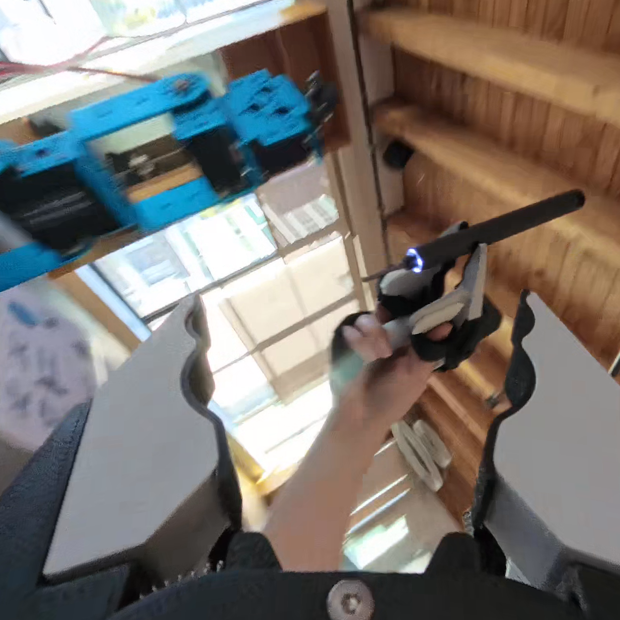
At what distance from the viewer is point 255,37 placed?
9.822 ft

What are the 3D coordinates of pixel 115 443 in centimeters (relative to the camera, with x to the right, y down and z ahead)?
(-3.6, 2.6, 8.1)

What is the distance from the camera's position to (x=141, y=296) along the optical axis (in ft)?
14.266

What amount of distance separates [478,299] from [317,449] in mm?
179

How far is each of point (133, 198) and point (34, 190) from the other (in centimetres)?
3.9

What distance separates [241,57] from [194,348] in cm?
347.3

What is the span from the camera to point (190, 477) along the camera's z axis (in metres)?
0.073

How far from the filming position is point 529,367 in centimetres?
8.8

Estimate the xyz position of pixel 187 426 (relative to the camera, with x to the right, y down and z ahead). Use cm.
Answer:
(-2.3, 2.3, 8.3)

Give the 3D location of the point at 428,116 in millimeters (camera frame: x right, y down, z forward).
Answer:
(1021, -1615, 3335)

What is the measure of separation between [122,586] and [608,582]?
0.220ft

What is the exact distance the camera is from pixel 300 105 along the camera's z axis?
20.5 cm

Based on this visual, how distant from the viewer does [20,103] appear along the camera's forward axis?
8.905 ft

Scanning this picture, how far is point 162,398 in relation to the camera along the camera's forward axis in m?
0.091

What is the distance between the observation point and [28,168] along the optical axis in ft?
0.646

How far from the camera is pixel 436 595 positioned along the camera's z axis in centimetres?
4.8
